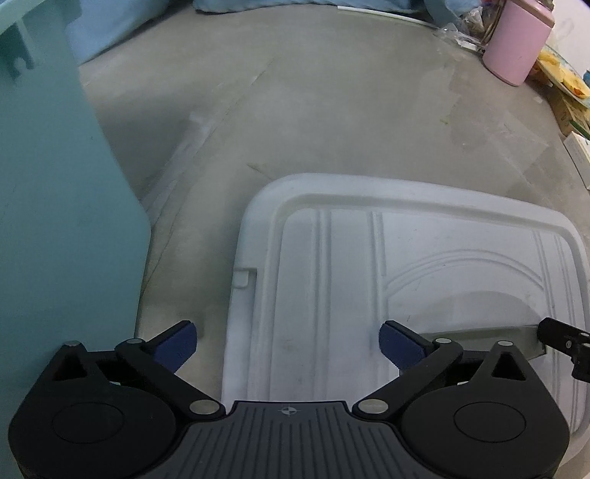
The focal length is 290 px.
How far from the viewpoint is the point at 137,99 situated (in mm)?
241

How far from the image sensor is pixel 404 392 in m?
0.064

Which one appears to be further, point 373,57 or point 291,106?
point 373,57

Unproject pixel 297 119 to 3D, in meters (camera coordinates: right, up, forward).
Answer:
(0.002, 0.100, 0.226)

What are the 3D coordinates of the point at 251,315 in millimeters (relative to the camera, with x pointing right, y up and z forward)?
(-22, -39, 143)

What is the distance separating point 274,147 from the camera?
0.211 metres

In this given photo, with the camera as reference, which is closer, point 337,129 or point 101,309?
point 101,309

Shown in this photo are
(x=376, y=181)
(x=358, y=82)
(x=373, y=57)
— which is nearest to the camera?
(x=376, y=181)

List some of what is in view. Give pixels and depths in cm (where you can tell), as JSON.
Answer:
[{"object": "white plastic bin lid", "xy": [426, 266], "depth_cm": 15.9}, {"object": "light blue bin", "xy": [45, 204]}]

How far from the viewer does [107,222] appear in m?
0.125

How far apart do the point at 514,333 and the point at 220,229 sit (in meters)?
0.208

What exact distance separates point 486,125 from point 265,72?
0.806ft

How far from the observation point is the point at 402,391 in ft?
0.210

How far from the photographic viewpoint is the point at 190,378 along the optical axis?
138 mm

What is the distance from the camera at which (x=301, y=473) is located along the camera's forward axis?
3.9 centimetres

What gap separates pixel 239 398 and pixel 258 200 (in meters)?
0.110

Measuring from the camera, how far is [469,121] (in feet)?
0.806

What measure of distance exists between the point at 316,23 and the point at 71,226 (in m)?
0.412
